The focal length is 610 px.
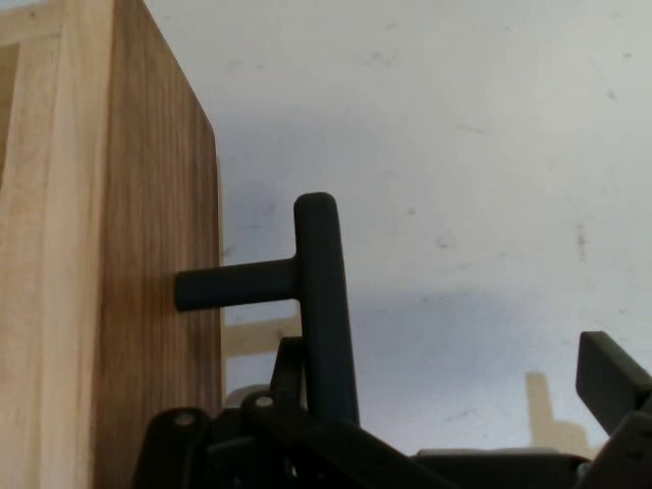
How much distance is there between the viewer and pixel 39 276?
0.15 m

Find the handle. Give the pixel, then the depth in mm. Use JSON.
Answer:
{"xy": [325, 307], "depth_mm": 180}

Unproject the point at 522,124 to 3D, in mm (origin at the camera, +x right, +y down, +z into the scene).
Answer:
(90, -55, 285)

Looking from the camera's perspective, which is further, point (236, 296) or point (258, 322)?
point (258, 322)

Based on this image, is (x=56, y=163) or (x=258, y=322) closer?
(x=56, y=163)

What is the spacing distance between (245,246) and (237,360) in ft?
0.17

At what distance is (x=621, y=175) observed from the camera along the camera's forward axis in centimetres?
26.9

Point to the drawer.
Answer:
(112, 307)

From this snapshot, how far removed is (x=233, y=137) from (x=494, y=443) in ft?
0.60

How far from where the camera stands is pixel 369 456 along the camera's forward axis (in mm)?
103

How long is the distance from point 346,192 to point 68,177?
0.482 ft

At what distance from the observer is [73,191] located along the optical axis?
0.513ft

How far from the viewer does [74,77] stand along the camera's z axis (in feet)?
0.56

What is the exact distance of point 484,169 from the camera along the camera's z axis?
27.9 cm

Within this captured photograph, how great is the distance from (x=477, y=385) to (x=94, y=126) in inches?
6.60

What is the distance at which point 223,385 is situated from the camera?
10.11 inches

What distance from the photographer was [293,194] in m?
0.29

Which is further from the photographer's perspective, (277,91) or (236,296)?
(277,91)

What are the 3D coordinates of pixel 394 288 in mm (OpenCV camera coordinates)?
(29, 19, 262)
